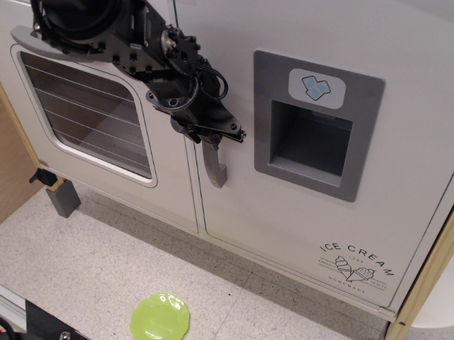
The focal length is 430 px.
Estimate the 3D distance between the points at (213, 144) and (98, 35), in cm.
21.4
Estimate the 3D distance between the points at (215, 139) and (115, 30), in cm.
18.5
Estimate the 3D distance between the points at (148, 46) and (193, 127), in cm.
17.5
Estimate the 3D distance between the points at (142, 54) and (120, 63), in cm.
2.7
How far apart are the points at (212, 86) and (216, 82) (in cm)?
0.6
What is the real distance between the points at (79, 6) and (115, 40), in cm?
4.1
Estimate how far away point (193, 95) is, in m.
0.355
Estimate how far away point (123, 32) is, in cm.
25.5
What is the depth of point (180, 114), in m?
0.388
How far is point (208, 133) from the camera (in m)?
0.409
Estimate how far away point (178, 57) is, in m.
0.306
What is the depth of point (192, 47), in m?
0.338
